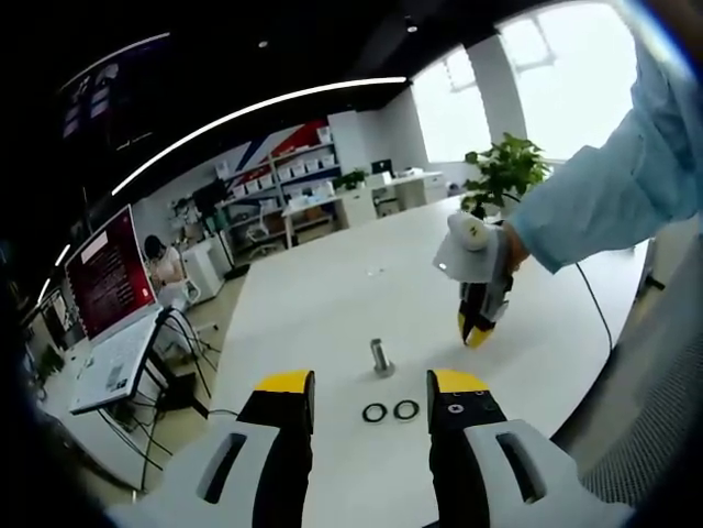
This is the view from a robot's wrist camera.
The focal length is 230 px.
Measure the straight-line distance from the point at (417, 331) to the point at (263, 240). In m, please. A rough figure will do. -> 4.64
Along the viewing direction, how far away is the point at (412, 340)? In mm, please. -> 400
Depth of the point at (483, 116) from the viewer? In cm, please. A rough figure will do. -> 225
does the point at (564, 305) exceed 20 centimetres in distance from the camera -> yes
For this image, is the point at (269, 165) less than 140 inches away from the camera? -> no
